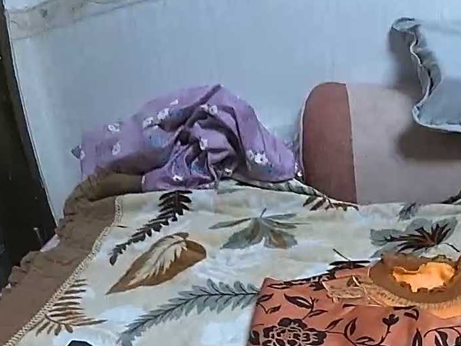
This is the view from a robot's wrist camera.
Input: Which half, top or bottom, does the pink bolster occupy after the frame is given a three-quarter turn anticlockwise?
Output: bottom
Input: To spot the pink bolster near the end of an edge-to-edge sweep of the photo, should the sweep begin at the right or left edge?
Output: left
